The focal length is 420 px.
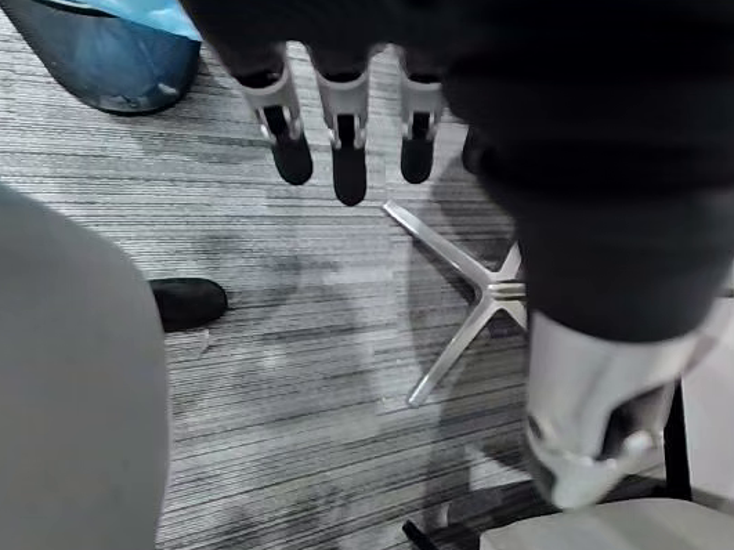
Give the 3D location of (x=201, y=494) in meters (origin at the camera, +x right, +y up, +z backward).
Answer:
(-0.208, -0.276, -0.540)

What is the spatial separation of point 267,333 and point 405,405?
0.809 ft

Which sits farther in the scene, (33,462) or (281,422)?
(281,422)

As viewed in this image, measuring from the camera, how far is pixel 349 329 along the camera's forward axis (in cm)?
63.3

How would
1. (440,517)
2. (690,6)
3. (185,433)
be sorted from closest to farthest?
(690,6)
(185,433)
(440,517)

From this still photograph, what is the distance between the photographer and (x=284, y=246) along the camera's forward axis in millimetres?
601

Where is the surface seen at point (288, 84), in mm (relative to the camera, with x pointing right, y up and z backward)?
(-25, 60, -134)

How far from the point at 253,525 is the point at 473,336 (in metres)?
0.412

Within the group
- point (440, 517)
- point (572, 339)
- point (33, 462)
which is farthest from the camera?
point (440, 517)

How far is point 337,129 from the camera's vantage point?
15.8 cm

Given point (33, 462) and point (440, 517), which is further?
point (440, 517)

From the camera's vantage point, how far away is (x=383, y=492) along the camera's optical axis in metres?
0.635

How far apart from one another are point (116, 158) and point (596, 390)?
600 mm

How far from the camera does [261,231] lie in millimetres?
589

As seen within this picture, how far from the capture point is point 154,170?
1.779 feet

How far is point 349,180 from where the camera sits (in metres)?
0.171

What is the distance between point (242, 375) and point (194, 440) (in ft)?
0.312

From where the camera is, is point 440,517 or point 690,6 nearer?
point 690,6

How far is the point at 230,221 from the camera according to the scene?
573mm

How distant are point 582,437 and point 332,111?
0.129 m

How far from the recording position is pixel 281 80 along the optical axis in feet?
0.422

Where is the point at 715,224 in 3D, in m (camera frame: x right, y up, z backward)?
(0.039, 0.006, -0.045)

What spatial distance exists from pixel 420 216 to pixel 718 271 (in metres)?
0.653
